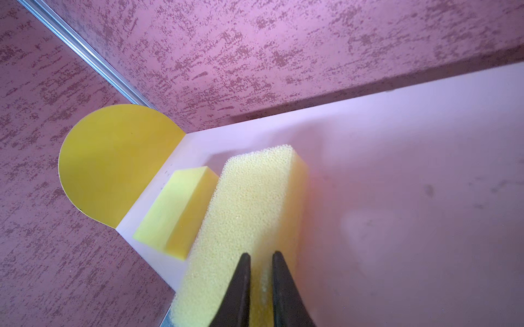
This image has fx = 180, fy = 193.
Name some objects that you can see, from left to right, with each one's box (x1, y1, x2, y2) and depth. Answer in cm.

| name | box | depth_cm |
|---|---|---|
| yellow paper semicircle | [58, 104, 185, 228] | 29.7 |
| yellow sponge | [133, 167, 218, 260] | 17.3 |
| yellow sponge | [170, 145, 307, 327] | 12.2 |

